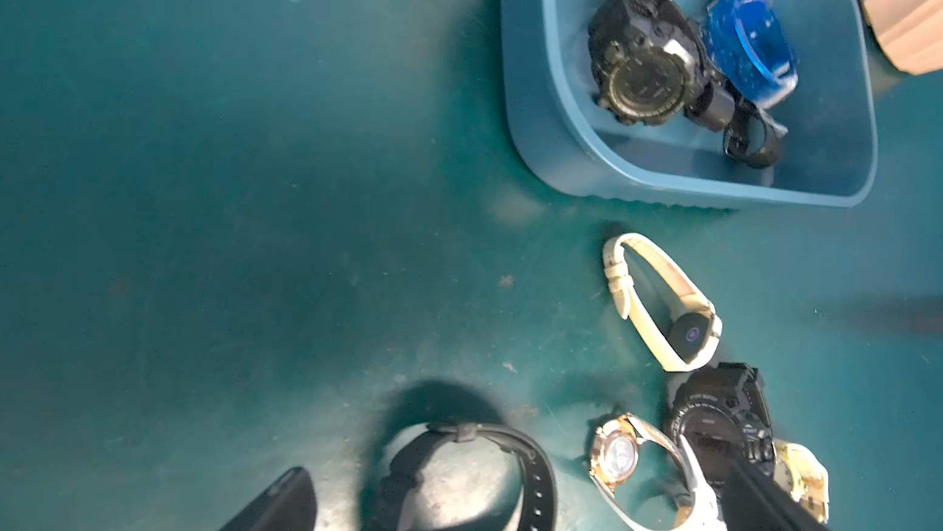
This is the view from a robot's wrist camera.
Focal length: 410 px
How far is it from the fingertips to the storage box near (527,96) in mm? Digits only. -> 131
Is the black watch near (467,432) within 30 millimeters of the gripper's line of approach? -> No.
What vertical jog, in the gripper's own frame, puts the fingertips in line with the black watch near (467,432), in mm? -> down 55
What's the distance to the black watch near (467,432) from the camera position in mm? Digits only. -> 164
